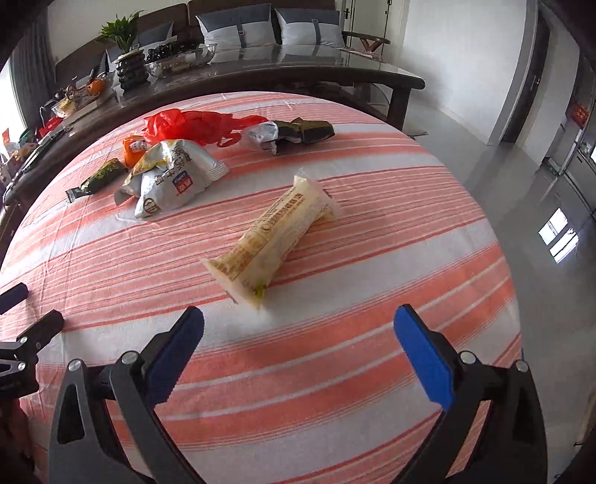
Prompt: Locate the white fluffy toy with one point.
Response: I'd need a view that shows the white fluffy toy, and this one doesn't.

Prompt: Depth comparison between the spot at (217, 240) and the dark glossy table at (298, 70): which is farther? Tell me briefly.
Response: The dark glossy table at (298, 70) is more distant.

